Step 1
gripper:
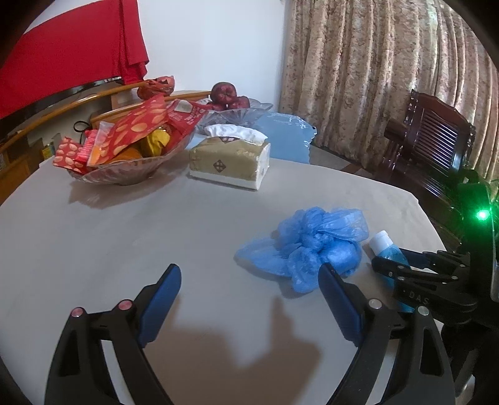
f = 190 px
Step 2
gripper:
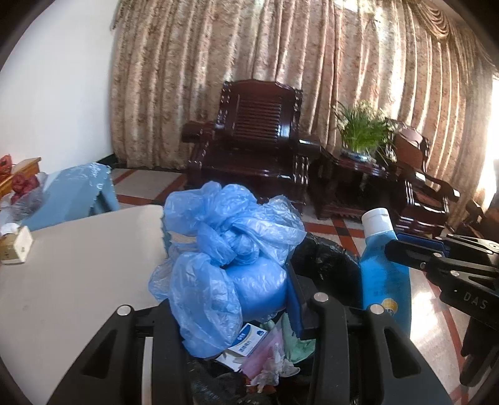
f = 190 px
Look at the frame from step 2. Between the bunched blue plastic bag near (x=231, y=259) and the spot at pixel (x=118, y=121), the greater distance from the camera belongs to the spot at pixel (x=118, y=121).
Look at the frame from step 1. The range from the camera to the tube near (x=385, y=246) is 7.2 inches.
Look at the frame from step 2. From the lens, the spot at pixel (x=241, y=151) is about 60.8 inches away.
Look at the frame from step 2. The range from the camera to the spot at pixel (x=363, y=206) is 56.0 inches.
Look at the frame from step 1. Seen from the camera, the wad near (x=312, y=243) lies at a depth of 6.8 inches.
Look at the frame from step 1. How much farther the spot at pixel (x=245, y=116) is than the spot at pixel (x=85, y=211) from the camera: 8.4 inches.
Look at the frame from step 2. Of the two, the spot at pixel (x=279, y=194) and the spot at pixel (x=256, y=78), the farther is the spot at pixel (x=256, y=78).
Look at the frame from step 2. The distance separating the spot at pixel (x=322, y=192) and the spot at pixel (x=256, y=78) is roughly 46.1 inches.
